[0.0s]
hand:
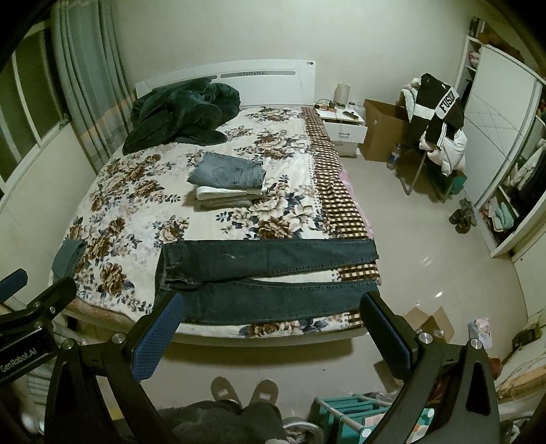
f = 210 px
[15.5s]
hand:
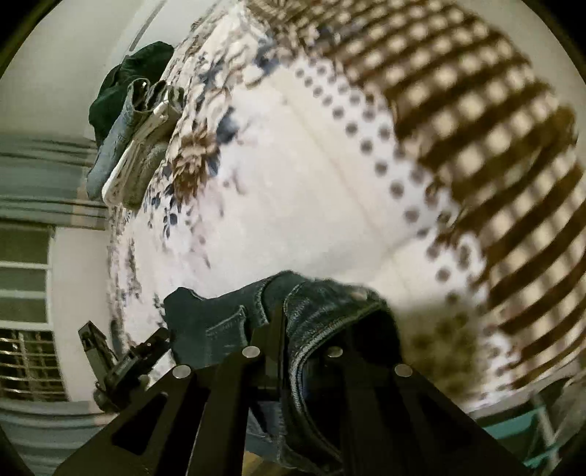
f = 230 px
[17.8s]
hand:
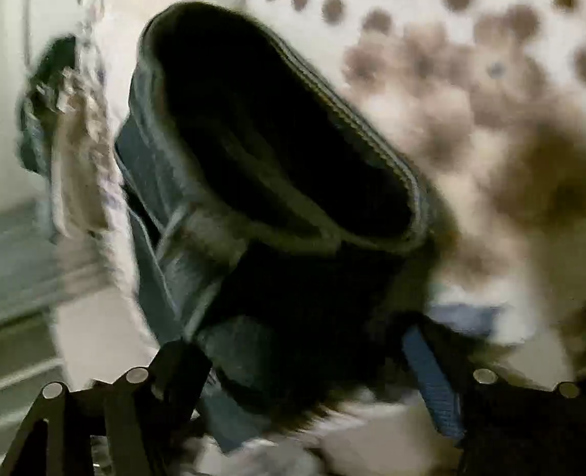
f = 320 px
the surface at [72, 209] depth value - 0.6 metres
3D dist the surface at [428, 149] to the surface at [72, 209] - 0.7 metres
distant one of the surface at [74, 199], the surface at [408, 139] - the surface at [74, 199]
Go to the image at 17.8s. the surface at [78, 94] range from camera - 0.5 metres
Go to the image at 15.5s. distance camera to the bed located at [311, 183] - 0.2 metres
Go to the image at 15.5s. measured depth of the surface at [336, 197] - 0.2 metres
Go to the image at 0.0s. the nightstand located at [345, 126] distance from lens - 1.6 metres
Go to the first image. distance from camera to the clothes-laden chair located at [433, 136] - 1.2 metres
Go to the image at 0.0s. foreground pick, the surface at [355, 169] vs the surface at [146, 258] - the surface at [146, 258]
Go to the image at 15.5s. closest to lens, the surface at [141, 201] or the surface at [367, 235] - the surface at [367, 235]
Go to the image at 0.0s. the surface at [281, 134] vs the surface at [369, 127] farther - the surface at [369, 127]
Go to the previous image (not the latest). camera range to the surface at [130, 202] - 0.5 metres
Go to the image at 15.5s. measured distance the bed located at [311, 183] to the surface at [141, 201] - 0.6 metres
